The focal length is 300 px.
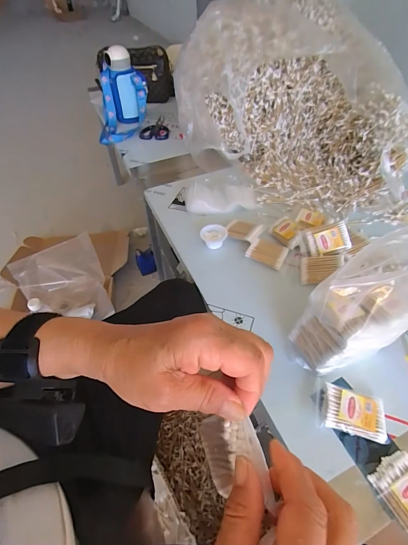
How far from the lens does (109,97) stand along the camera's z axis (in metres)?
0.957

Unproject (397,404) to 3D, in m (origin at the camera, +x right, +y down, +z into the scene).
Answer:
(0.266, 0.180, 0.424)

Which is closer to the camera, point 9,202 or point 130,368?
point 130,368

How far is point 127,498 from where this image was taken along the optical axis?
344mm

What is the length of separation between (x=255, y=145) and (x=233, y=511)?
31.70 inches

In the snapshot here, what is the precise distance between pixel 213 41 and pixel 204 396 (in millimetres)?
810

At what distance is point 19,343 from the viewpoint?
8.94 inches

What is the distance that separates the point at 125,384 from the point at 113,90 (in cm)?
101.1

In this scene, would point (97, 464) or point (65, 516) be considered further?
point (97, 464)

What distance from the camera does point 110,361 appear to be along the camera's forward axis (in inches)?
8.14

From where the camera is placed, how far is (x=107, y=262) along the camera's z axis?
1.322 m

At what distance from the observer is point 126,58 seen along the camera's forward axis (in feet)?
2.929

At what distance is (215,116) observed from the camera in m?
0.787

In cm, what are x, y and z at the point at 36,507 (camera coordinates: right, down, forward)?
(-12.5, 17.5, 23.7)

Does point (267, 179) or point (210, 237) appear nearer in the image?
point (210, 237)

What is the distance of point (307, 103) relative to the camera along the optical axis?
0.760 meters

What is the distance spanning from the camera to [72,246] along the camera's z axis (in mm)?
1066

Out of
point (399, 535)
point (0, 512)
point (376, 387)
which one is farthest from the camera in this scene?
point (399, 535)

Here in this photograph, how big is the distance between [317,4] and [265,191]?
459mm

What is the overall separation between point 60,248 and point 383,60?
3.611ft

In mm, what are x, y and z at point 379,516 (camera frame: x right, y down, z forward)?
(194, 268, 346)

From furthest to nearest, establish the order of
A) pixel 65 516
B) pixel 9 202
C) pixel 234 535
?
pixel 9 202 > pixel 65 516 > pixel 234 535

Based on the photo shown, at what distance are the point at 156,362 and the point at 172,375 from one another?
0.014m
